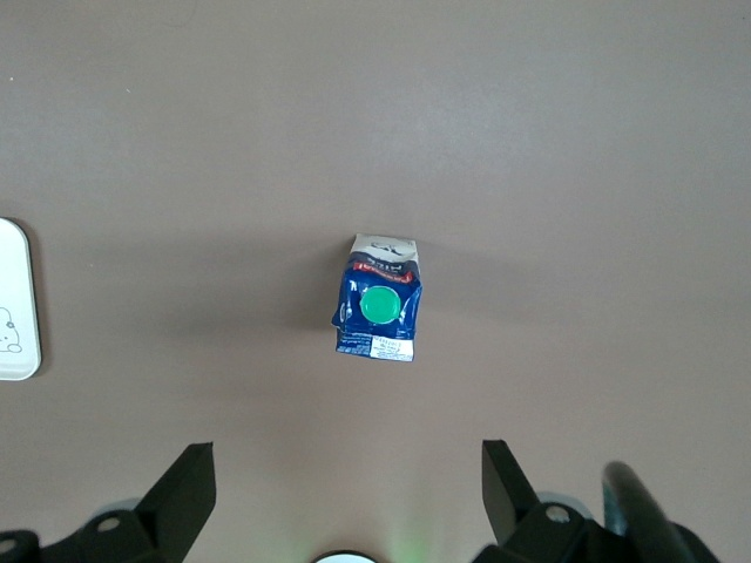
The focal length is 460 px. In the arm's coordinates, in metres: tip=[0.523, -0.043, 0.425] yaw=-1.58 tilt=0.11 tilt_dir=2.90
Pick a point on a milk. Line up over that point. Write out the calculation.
Milk: pixel (378, 309)
Where the gripper would land: (369, 295)
Gap right in the picture: about 0.007 m
Gap up in the picture: about -0.012 m
Picture right, in the arm's axes = (cos(yaw), sin(yaw)) = (cos(-1.58), sin(-1.58)) = (-0.009, -1.000)
Picture up, in the arm's axes = (-sin(yaw), cos(yaw)) = (1.000, -0.009)
Move = gap right * picture right + gap up * picture up = 0.007 * (-0.009, -1.000) + (-0.012) * (1.000, -0.009) = (-0.012, -0.007) m
New position = tip + move = (0.523, -0.043) + (-0.012, -0.007) = (0.511, -0.050) m
Distance to move = sqrt((-0.012)^2 + (-0.007)^2) = 0.014 m
Lined up before moving (within 0.02 m)? 0.014 < 0.02, so yes
